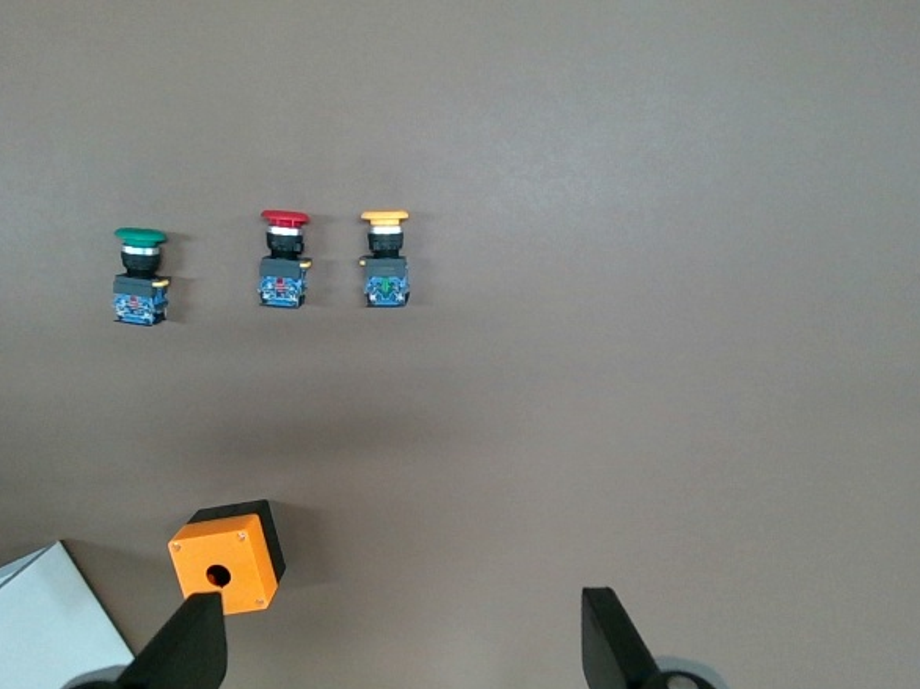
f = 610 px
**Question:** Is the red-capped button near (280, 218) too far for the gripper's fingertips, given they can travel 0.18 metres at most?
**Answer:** Yes.

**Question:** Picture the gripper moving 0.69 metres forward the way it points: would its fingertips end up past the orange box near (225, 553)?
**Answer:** Yes.

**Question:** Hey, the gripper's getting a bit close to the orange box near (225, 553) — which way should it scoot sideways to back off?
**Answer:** Right.

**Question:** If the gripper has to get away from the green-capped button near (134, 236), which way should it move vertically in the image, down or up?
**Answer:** Down.

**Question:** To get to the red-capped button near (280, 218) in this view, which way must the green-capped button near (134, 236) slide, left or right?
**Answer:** Right.

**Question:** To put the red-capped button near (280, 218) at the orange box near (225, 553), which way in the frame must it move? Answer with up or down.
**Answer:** Down.

